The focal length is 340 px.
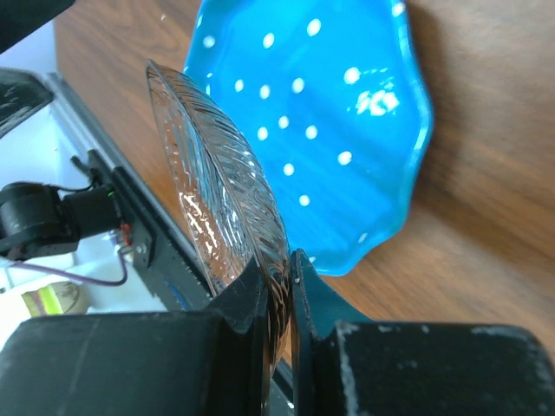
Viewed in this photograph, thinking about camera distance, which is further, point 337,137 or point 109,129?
point 109,129

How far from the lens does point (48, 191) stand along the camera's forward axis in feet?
1.341

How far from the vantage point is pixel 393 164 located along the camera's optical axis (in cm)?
17.7

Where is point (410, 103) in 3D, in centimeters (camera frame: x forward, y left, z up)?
(15.4, -5.7, 5.0)

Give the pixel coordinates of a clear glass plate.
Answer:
(217, 191)

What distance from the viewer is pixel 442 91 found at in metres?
0.161

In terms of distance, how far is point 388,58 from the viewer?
0.164 m

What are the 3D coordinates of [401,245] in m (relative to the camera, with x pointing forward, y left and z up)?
(0.198, -0.068, -0.019)

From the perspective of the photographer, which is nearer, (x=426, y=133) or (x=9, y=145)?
(x=426, y=133)

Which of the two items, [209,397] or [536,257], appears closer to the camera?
[209,397]

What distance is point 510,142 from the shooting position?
0.148 metres

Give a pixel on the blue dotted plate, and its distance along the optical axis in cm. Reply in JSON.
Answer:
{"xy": [330, 113], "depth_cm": 19.6}

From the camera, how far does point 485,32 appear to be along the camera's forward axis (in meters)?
0.143

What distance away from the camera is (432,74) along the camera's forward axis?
162 millimetres

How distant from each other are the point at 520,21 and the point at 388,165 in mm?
79

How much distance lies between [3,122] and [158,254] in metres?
0.314

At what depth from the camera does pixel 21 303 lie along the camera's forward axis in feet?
2.312

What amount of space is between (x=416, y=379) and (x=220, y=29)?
25.5cm

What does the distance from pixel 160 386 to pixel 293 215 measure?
0.211 meters
